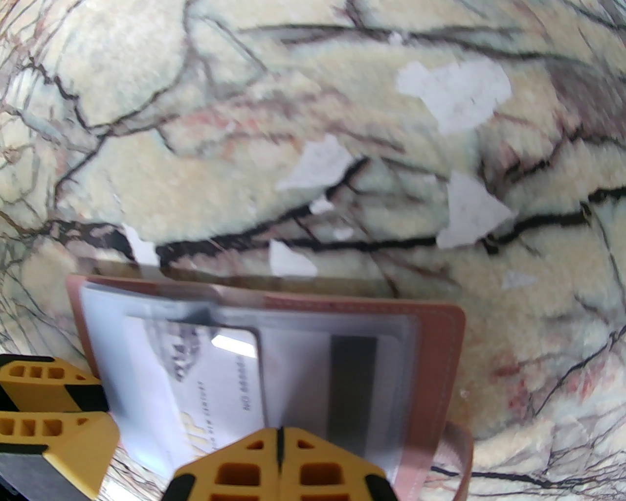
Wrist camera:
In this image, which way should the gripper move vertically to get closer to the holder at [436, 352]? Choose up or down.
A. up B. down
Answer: A
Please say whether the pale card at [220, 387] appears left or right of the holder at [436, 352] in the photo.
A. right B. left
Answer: B
